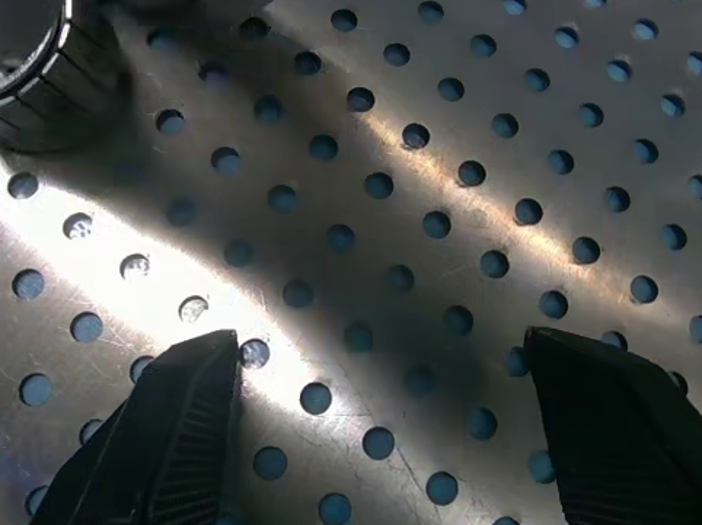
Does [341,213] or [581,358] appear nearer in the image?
[581,358]

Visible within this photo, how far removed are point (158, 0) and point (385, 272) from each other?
76 millimetres

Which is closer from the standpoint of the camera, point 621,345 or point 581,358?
point 581,358

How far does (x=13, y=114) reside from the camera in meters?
0.103

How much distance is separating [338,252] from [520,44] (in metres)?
0.069

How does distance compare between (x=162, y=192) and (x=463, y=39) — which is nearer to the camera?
(x=162, y=192)

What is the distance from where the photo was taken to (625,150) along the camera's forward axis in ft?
0.452

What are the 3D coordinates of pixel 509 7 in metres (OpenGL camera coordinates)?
(0.038, 0.061, -0.143)

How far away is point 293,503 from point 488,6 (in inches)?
4.72

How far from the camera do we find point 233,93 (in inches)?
4.87

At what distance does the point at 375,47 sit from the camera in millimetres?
133

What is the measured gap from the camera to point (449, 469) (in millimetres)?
109

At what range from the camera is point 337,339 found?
11.3 centimetres

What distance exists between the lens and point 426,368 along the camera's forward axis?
0.373ft

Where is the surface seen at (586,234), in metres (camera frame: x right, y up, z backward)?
(0.051, 0.006, -0.129)

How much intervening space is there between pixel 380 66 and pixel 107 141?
62mm

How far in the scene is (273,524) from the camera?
0.101 meters

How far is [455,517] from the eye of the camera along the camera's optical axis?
0.106 m

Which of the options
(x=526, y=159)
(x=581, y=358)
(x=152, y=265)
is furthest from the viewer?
(x=526, y=159)

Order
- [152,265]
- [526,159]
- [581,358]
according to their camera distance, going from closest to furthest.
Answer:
[581,358]
[152,265]
[526,159]

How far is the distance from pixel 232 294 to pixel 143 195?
0.027 metres

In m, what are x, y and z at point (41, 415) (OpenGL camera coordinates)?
(-0.056, -0.028, -0.100)

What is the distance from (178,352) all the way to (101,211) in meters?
0.043
